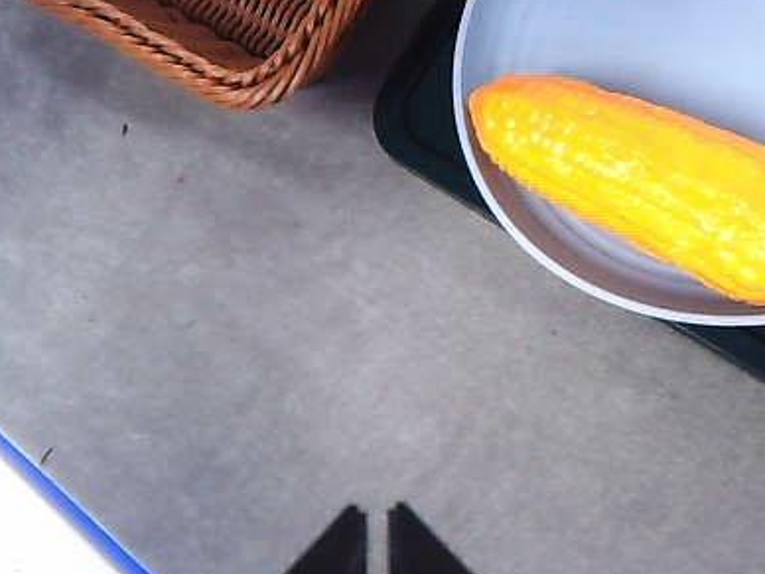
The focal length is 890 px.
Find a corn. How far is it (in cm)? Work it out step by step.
Location: (722, 206)
Opposite edges: (624, 235), (689, 116)
Size in the image = √((689 − 624)² + (235 − 116)²) = 136 px
Physical size ≈ 4.5 cm
Depth = focal length × physical size / size in the image = 890 × 4.5 / 136 = 29.4 cm
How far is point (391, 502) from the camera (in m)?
0.345
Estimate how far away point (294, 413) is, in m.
0.368
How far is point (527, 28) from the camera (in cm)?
35.4
